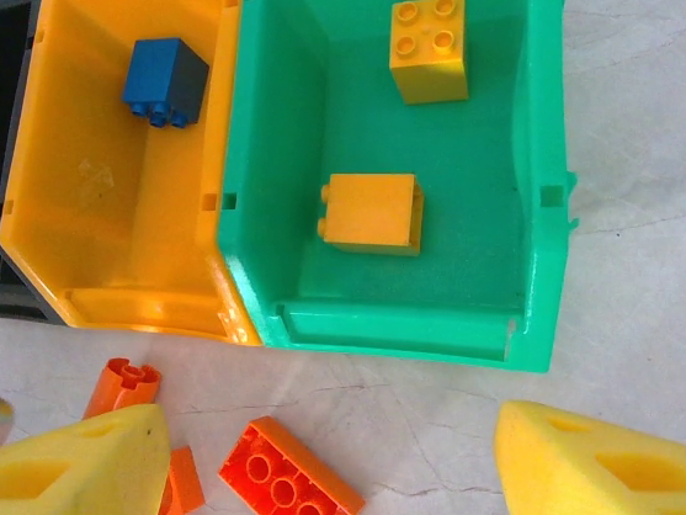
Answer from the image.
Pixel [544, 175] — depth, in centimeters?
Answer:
15.1 cm
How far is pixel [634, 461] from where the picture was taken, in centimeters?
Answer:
7.2 cm
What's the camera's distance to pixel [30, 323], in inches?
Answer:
12.5 in
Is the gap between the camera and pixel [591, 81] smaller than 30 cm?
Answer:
yep
